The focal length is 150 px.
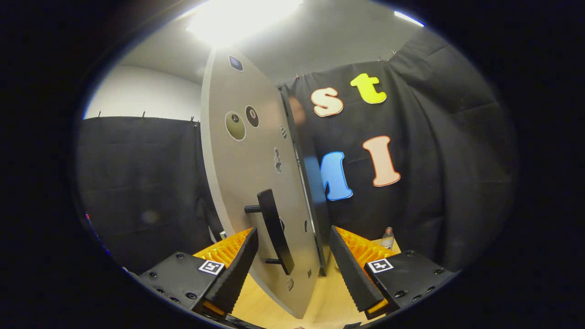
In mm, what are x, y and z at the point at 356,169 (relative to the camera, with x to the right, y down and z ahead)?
(310, -7, 738)

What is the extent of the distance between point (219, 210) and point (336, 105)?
0.829 metres

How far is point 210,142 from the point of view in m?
0.133

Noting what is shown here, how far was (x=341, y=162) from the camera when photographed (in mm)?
760

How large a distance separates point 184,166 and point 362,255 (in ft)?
4.172

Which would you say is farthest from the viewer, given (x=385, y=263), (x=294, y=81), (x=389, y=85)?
(x=294, y=81)

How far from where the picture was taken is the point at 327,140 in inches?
31.18

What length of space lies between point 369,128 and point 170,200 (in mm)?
1370

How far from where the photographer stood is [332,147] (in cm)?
78.3

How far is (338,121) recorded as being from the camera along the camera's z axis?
75.6 cm

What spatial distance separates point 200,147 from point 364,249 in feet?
4.138

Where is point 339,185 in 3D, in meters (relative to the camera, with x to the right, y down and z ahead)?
(0.229, 0.090, 0.771)

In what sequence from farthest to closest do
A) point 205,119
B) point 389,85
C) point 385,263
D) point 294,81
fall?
point 294,81
point 389,85
point 205,119
point 385,263

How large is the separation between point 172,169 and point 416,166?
5.099 feet

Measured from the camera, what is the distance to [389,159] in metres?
0.656

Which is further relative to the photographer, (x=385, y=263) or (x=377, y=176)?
(x=377, y=176)

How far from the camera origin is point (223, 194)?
0.136 m

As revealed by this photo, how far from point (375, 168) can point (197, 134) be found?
133.1cm

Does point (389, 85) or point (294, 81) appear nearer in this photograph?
point (389, 85)

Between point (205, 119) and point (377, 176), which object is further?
point (377, 176)

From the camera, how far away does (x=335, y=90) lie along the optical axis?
0.743 metres

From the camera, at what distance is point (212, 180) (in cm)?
13.4

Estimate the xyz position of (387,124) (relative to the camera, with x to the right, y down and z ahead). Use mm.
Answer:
(471, -276, 638)
